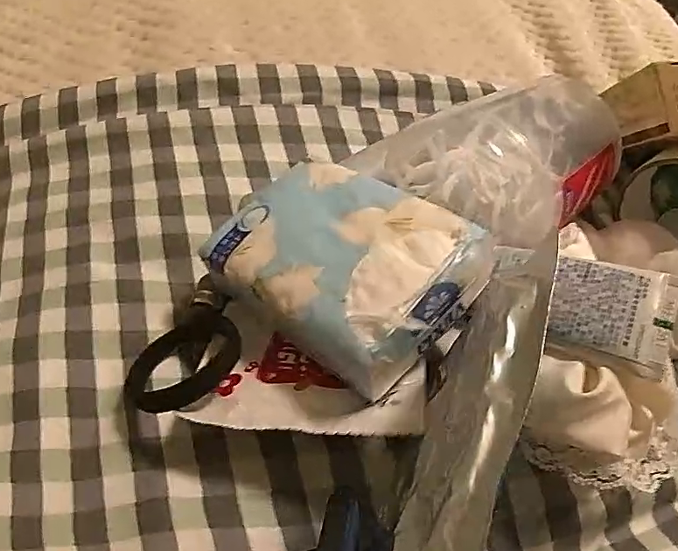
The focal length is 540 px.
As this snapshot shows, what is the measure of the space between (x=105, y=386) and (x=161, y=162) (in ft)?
0.33

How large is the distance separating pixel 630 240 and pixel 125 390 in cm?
18.3

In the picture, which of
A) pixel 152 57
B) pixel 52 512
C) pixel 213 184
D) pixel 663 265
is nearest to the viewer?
pixel 52 512

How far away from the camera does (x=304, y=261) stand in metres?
0.14

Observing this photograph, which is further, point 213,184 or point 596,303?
point 213,184

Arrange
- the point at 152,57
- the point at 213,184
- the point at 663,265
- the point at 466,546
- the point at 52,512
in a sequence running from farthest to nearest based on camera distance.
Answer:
the point at 152,57, the point at 213,184, the point at 663,265, the point at 52,512, the point at 466,546

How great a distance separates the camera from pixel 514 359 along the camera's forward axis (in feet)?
0.29

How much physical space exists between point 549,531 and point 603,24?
366 mm

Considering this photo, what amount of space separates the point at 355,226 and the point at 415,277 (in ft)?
0.07

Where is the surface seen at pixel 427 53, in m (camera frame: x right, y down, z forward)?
(0.045, -0.125, 0.279)

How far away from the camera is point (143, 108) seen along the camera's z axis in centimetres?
22.2

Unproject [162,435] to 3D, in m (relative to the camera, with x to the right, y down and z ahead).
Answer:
(-0.049, 0.042, 0.137)

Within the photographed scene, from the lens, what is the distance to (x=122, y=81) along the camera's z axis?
0.22 m

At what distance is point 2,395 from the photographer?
0.14 meters

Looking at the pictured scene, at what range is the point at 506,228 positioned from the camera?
16.0 cm

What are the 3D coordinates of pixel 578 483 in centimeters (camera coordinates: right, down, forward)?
(6.1, 5.2, 12.0)

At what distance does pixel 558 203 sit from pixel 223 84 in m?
0.15

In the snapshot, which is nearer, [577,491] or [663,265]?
[577,491]

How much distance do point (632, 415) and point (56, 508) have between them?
0.512ft

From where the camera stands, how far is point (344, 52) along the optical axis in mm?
262

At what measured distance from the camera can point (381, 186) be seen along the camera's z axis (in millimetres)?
145

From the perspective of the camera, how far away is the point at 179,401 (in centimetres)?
13.1
